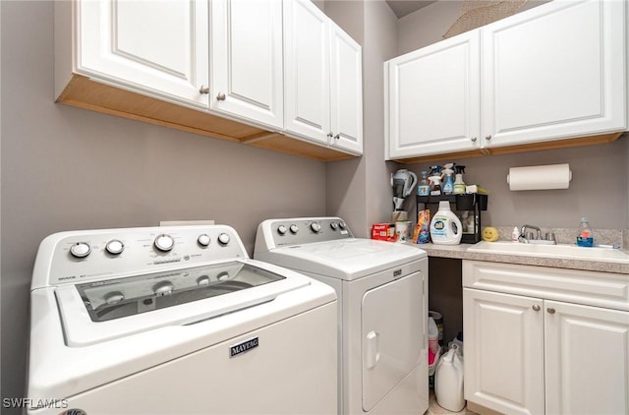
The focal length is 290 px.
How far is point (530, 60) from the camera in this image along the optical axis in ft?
5.73

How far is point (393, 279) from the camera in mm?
1383

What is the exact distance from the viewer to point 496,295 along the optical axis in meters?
1.60

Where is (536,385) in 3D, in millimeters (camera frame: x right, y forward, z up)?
(1158, 1496, -932)

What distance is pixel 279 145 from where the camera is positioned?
5.81 ft

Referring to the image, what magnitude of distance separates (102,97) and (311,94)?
3.25ft

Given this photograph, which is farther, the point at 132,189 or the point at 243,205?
the point at 243,205

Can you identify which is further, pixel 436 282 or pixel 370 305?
pixel 436 282

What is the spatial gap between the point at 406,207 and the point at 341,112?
1.09 m

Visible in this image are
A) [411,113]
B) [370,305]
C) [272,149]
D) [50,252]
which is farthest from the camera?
[411,113]

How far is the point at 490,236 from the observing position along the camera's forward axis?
6.85 ft

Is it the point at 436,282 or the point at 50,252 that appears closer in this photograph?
the point at 50,252

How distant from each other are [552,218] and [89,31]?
2588 millimetres

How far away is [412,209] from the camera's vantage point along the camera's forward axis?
98.1 inches

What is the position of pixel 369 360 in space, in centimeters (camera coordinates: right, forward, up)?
(23, 122, -65)

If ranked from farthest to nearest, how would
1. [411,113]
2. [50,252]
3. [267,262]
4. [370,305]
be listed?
1. [411,113]
2. [267,262]
3. [370,305]
4. [50,252]

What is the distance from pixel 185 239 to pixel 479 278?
5.23ft

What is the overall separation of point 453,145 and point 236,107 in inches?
59.8

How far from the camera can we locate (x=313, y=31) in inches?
65.2

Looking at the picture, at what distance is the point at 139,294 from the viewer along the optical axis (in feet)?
2.88

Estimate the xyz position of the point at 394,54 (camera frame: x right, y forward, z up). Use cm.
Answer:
(70, 252, 134)

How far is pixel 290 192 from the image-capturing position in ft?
6.49

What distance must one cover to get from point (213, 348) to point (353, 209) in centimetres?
158
